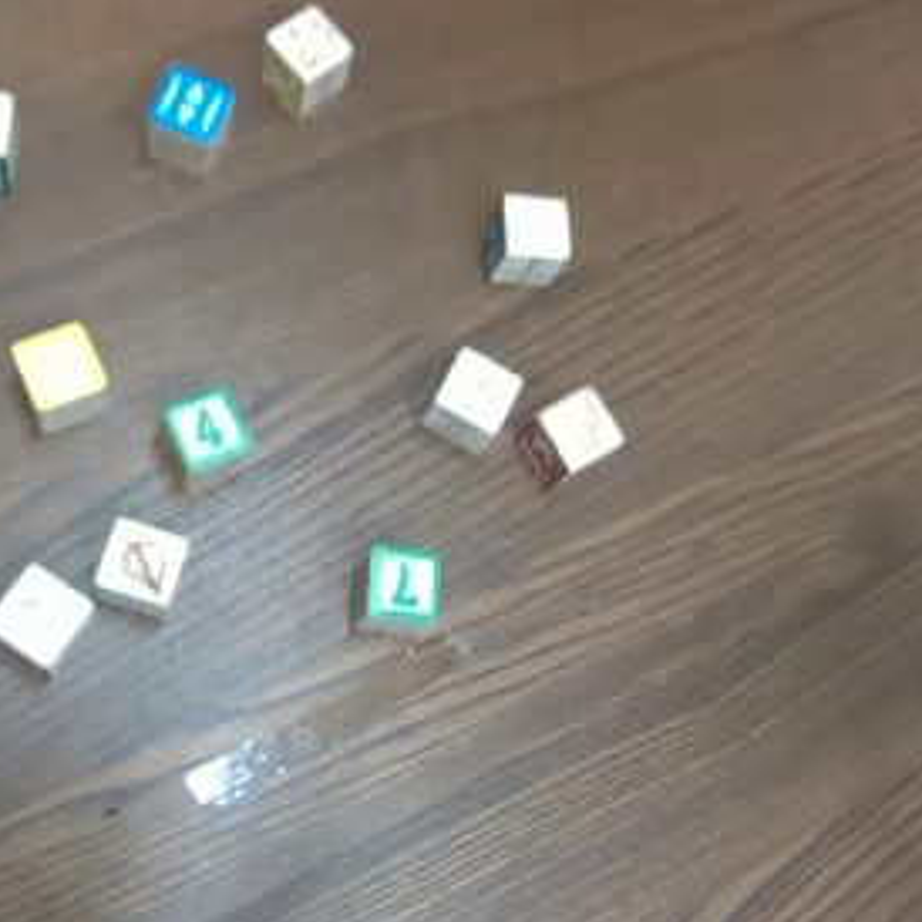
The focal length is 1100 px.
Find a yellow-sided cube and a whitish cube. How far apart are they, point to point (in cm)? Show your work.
Yellow-sided cube: at (55, 358), depth ~ 44.2 cm
Whitish cube: at (526, 230), depth ~ 50.2 cm
Difference across the image ~ 21.2 cm
Depth difference = 50.2 - 44.2 = 6.0 cm
Straight-line distance = sqrt(difference across the image**2 + depth difference**2) = sqrt(21.2**2 + 6.0**2) = 22.0 cm
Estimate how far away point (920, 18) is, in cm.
62.4
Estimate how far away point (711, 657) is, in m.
0.501
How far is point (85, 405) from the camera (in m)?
0.452
